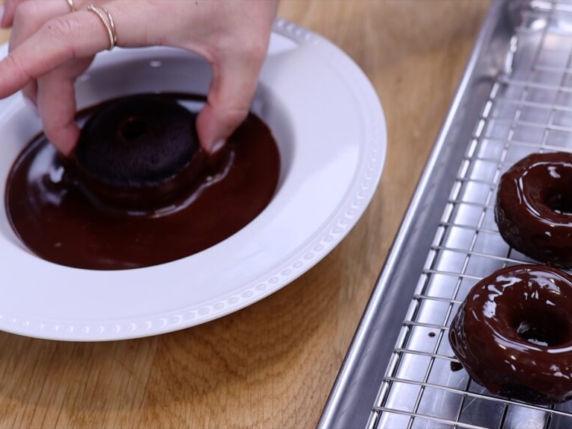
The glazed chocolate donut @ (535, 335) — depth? Around 59.0 centimeters.
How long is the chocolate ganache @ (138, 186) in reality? Around 15.0 centimeters, longest side.
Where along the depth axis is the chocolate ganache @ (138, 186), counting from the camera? It's 65.3 centimeters away.
